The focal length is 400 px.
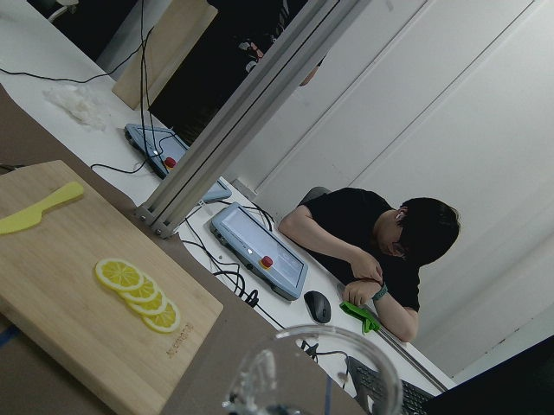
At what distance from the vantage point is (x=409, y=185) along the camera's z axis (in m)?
2.48

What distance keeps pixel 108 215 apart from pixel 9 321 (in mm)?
216

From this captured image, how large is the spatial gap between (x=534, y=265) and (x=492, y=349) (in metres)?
0.53

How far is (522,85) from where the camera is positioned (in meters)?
2.23

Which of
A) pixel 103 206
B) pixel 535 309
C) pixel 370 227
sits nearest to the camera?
pixel 103 206

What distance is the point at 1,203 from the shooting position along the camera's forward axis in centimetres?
45.3

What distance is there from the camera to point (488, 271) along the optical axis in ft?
7.69

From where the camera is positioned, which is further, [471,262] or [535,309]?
[471,262]

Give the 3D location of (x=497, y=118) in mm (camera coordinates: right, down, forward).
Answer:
(1263, -504, 2302)

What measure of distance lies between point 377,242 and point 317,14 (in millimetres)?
1004

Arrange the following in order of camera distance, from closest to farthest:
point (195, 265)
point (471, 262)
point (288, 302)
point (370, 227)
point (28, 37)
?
point (195, 265), point (288, 302), point (28, 37), point (370, 227), point (471, 262)

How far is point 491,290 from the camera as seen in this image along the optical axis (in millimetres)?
2247

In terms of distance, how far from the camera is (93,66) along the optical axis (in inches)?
50.42

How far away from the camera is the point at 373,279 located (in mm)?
1317

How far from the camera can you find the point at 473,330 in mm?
2151

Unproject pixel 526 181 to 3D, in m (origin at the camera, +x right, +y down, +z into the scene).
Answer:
(1.470, -0.148, 2.362)

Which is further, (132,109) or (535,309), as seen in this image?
(535,309)

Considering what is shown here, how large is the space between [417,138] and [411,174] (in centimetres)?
21.7

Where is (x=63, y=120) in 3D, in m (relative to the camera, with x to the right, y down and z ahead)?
(-0.494, -0.197, 0.921)

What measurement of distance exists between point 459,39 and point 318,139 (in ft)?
3.12

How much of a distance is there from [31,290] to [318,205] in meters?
1.06

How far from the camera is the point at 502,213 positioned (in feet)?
7.96

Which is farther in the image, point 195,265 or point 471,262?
point 471,262
